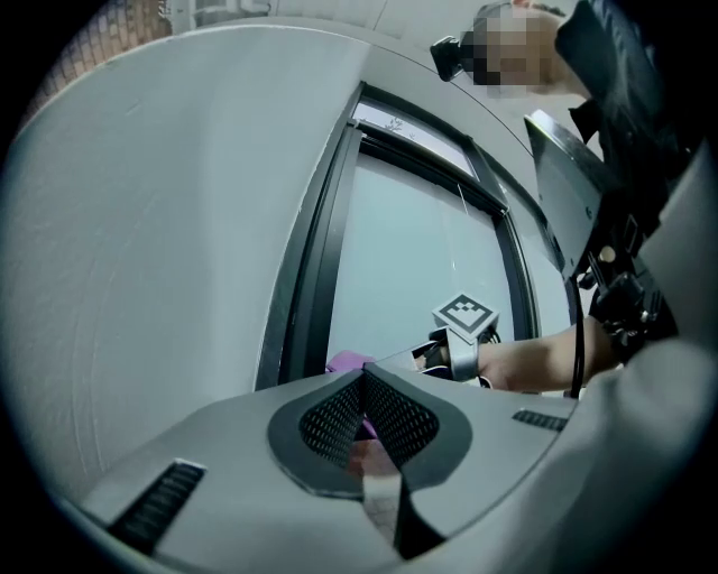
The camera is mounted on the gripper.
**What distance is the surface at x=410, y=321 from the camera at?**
415 mm.

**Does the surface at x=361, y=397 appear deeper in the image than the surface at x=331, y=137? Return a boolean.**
False

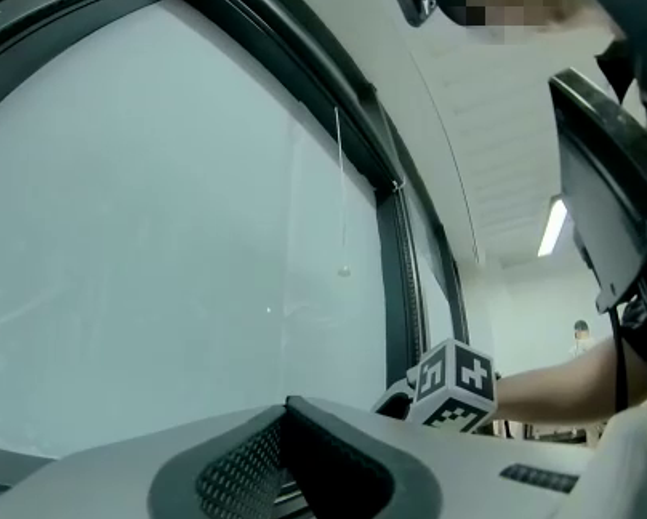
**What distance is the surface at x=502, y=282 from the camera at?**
2284 mm.

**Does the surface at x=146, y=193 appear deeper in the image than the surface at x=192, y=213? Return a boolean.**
False

